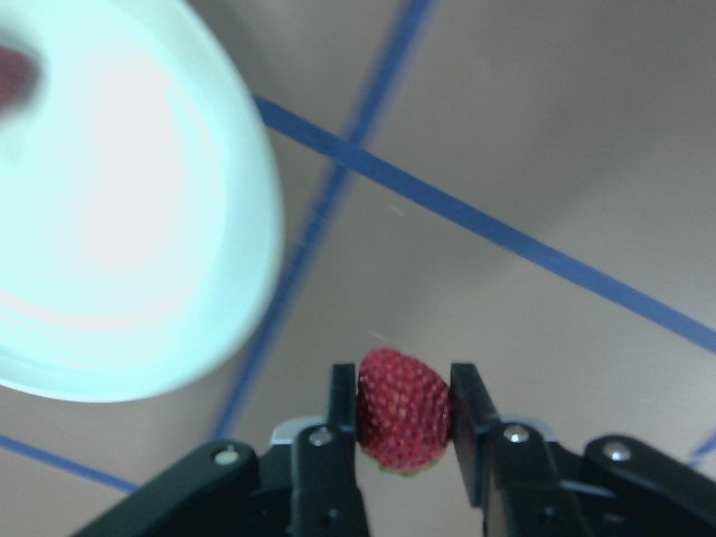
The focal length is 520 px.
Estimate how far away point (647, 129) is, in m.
0.206
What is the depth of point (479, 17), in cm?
18.9
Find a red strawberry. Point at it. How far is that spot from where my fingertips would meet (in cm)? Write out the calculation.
Where the fingertips would meet: at (404, 394), depth ~ 15.9 cm
Red strawberry: at (404, 408), depth ~ 13.7 cm
Forward = object depth - fingertip depth = 13.7 - 15.9 = -2.2 cm
Right of the fingertips ~ -0.2 cm
Down from the fingertips ~ -0.1 cm
Straight-line distance = sqrt(forward**2 + right**2 + down**2) = sqrt((-2.2)**2 + (-0.2)**2 + (-0.1)**2) = 2.2 cm
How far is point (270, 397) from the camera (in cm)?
26.6
